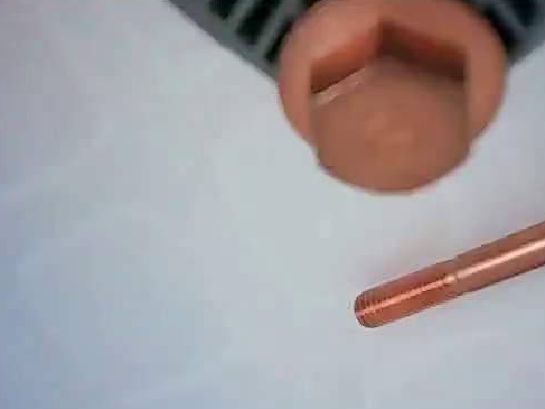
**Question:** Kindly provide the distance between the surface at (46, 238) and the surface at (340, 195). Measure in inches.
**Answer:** Approximately 5.6 inches

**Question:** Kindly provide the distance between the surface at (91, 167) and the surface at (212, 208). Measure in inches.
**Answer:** Approximately 2.4 inches

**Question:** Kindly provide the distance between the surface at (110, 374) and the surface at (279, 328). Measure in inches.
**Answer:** Approximately 3.0 inches

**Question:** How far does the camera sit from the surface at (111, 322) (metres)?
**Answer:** Approximately 0.215 metres

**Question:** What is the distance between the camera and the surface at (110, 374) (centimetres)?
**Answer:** Approximately 20.7 centimetres

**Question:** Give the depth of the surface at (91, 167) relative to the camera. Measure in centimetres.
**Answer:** Approximately 23.5 centimetres

